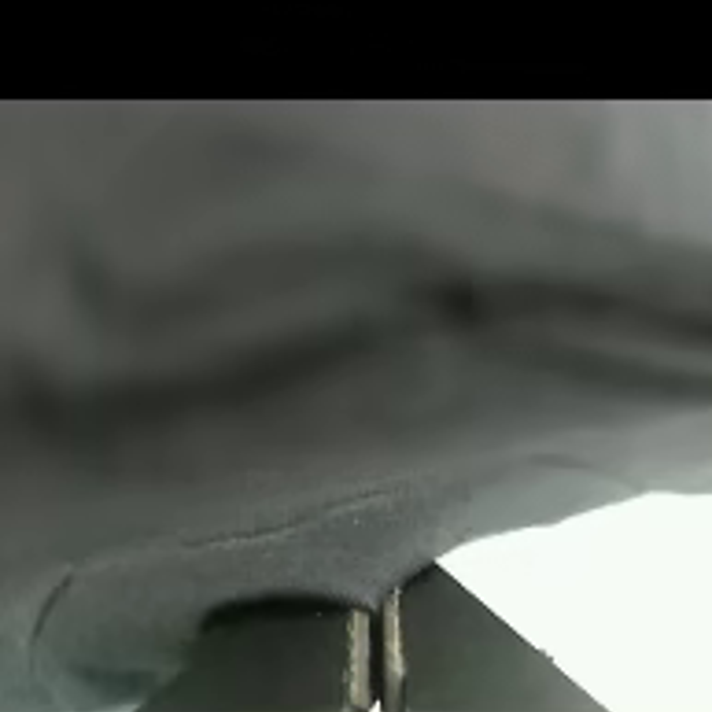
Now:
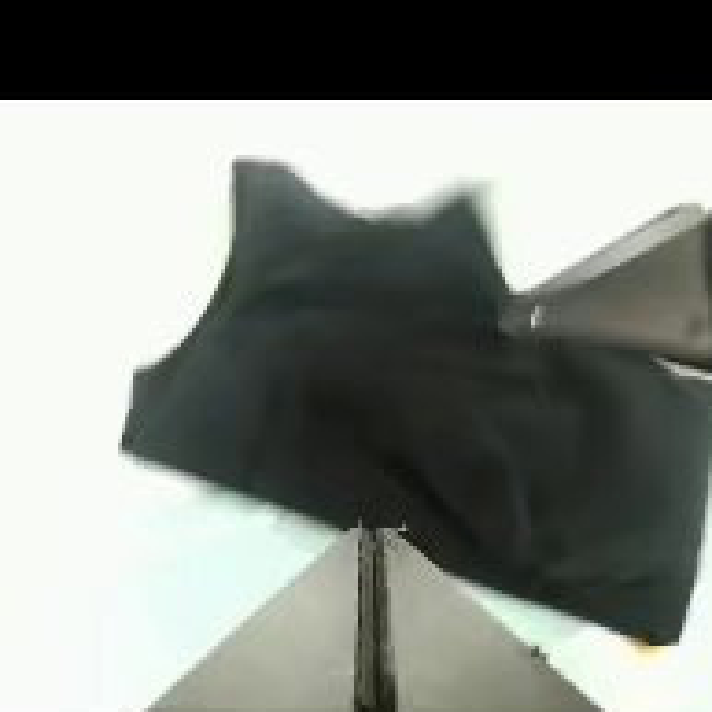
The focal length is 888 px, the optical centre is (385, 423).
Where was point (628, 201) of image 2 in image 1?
out of view
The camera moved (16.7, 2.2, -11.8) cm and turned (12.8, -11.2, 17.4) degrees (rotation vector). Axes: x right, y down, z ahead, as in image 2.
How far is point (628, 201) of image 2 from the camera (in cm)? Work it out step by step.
In image 1: out of view, so can't triangulate
Depth ≈ 57.0 cm
